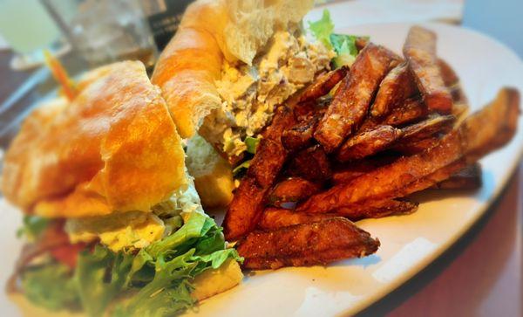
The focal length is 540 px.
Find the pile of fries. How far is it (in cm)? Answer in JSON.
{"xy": [360, 155], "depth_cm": 26.2}
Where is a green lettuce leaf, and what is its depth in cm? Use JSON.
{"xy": [335, 40], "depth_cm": 36.8}
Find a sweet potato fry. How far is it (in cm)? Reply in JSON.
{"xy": [429, 160], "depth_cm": 24.1}
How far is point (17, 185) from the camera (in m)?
0.147
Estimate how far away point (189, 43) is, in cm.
32.4
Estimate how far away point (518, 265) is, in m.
0.181
